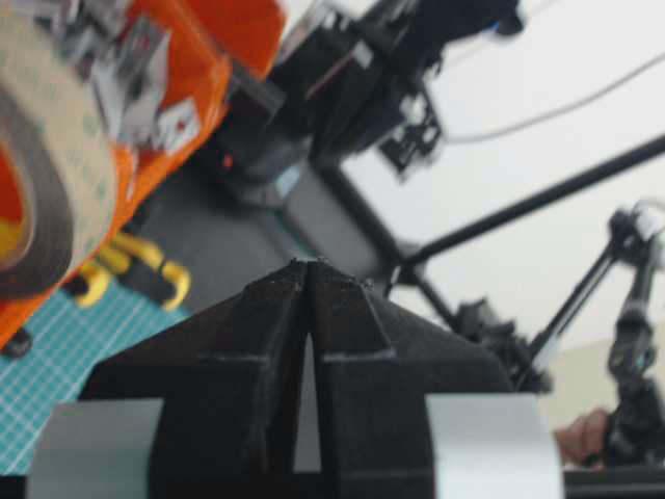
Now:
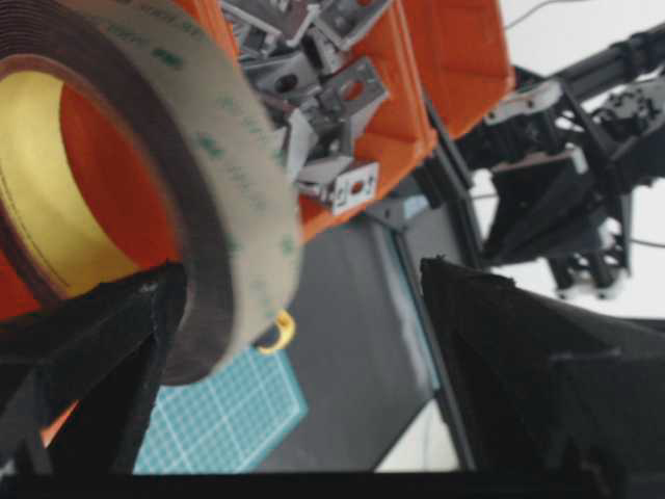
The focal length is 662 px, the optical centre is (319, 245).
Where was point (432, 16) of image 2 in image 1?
out of view
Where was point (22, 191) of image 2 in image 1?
out of view
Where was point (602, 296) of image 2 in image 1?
[429, 163]
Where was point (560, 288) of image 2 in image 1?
[400, 171]
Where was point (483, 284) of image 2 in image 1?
on the gripper
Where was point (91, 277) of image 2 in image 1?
out of view
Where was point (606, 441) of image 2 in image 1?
on the gripper
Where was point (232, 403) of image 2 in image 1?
hidden
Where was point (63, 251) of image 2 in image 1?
out of view
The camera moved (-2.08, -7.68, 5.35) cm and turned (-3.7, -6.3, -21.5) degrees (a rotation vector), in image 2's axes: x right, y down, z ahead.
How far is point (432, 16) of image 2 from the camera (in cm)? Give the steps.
Match in image 1: out of view, so can't triangulate
Depth by eye ≈ 37.0 cm
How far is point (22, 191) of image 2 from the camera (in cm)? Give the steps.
Match in image 1: out of view, so can't triangulate
Depth by eye ≈ 20.7 cm
